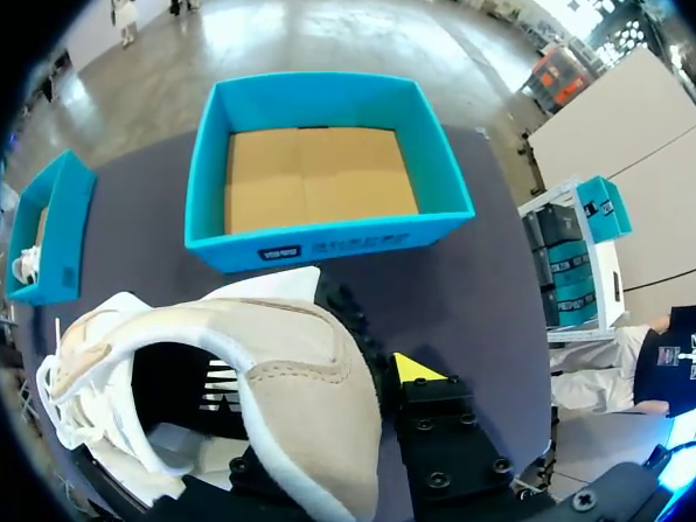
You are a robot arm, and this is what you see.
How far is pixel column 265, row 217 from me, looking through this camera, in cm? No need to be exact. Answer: It's roughly 39 centimeters from the lens.
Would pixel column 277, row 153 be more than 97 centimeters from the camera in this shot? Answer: No.
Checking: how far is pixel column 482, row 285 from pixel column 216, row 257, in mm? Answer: About 472 millimeters.
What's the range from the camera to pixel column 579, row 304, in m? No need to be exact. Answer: Roughly 0.82 meters.
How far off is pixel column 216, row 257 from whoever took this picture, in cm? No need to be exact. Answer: Pixel column 216, row 257 sits about 28 centimeters away.
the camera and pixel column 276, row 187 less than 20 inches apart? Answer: Yes.
